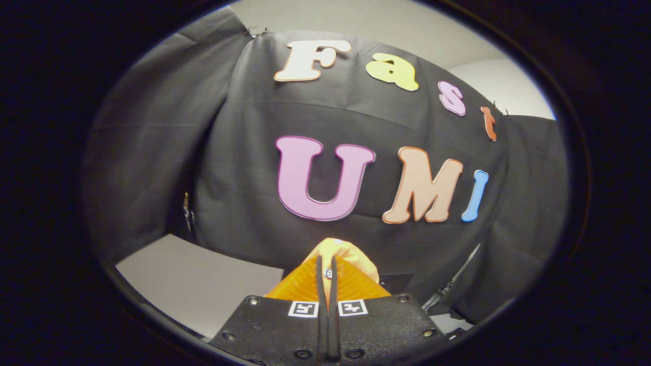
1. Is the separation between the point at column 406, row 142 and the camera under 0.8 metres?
yes
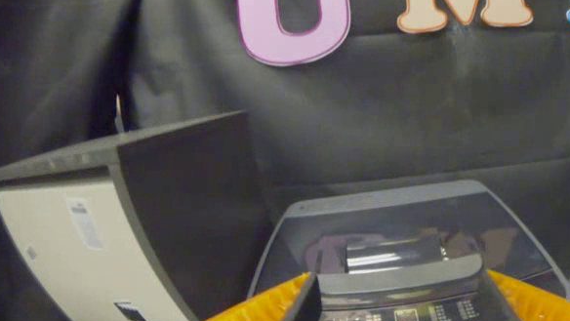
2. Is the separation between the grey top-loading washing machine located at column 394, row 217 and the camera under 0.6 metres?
yes
